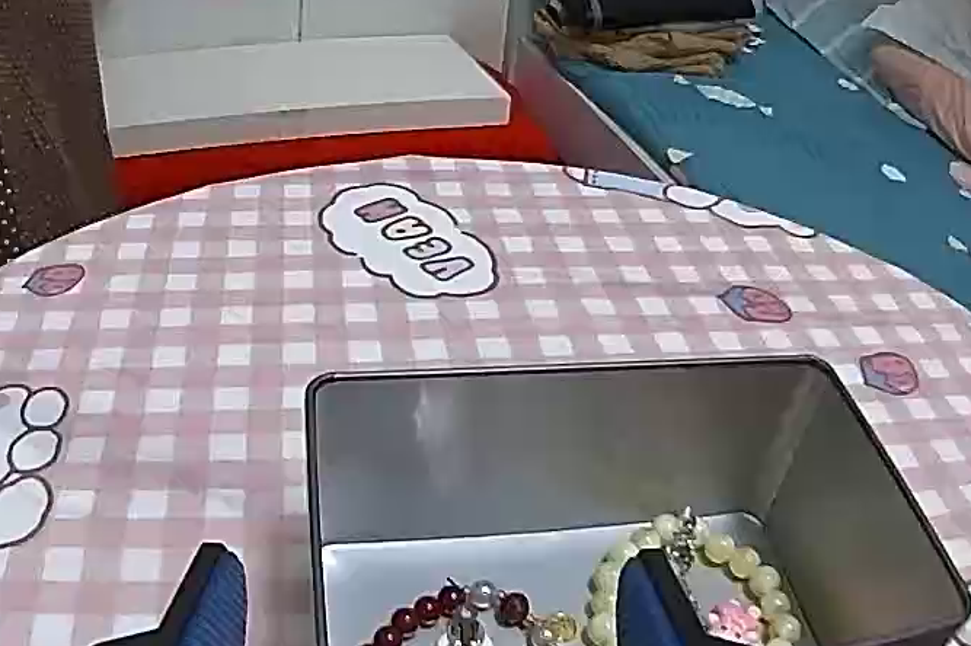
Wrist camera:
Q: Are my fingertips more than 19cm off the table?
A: no
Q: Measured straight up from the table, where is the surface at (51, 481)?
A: about 0.0cm
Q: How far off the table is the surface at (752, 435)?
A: about 3.9cm
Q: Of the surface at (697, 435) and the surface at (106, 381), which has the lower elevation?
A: the surface at (106, 381)
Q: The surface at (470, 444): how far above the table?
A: about 4.2cm
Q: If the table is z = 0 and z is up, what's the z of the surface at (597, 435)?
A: about 4.3cm
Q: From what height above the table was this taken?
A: about 20.9cm
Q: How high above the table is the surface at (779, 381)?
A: about 6.0cm
